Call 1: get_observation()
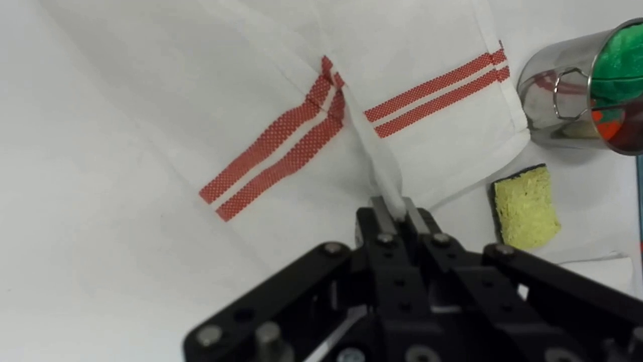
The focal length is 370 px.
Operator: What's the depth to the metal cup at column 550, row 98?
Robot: Seen from the camera, the metal cup at column 550, row 98 lies at a depth of 11.4 inches.
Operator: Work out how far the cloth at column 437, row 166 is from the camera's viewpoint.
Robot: Looking through the camera, the cloth at column 437, row 166 is about 11.9 inches away.
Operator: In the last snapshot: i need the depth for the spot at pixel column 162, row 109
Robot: The z-distance from the camera to the spot at pixel column 162, row 109 is 9.7 inches.
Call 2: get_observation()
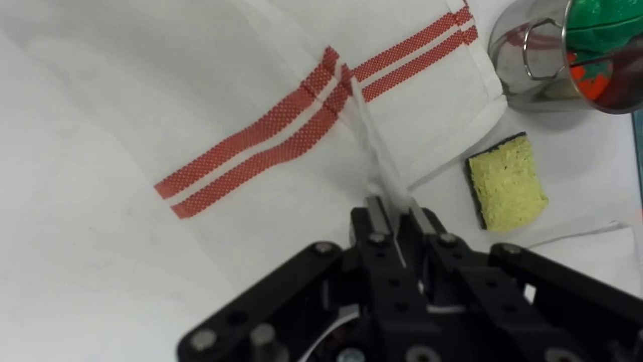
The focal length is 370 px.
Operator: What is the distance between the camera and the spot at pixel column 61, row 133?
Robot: The spot at pixel column 61, row 133 lies at roughly 8.5 inches from the camera.
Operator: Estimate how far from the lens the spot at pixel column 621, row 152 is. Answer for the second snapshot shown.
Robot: From the lens, the spot at pixel column 621, row 152 is about 13.0 inches away.
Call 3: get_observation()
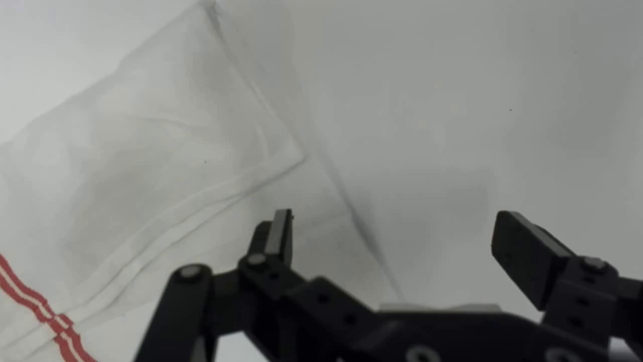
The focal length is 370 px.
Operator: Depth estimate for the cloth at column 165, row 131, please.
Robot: The cloth at column 165, row 131 appears at a camera distance of 9.1 inches.
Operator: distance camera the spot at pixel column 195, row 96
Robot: The distance from the camera to the spot at pixel column 195, row 96 is 8.7 inches.
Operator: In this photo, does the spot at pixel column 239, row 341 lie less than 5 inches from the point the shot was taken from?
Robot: Nope
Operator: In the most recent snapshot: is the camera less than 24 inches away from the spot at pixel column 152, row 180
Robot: Yep
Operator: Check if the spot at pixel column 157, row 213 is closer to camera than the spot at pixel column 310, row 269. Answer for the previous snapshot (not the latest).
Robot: Nope
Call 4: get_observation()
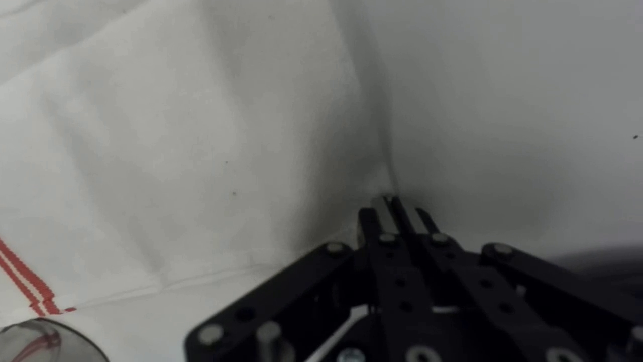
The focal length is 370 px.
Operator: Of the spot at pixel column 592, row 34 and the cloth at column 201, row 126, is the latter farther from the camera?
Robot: Yep
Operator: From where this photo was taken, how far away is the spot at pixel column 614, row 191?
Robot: The camera sees the spot at pixel column 614, row 191 at a depth of 5.9 inches.
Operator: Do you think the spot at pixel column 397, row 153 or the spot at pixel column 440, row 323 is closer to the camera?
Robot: Depth-wise, of the spot at pixel column 397, row 153 and the spot at pixel column 440, row 323, the nearer is the spot at pixel column 440, row 323.
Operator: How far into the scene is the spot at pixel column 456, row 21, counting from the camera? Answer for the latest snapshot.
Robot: The distance from the camera to the spot at pixel column 456, row 21 comes out to 5.0 inches.
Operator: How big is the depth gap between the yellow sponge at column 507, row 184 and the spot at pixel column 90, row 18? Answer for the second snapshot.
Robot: The depth of the yellow sponge at column 507, row 184 minus the depth of the spot at pixel column 90, row 18 comes out to 3.0 inches.
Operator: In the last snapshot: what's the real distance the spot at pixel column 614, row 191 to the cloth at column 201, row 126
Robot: Taking depth into account, the spot at pixel column 614, row 191 and the cloth at column 201, row 126 are 7.0 inches apart.
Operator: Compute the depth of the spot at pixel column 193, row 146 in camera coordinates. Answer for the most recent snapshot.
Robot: From the look of it, the spot at pixel column 193, row 146 is 6.8 inches from the camera.
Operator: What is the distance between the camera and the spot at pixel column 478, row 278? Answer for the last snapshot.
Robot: Relative to the camera, the spot at pixel column 478, row 278 sits at a depth of 3.9 inches.
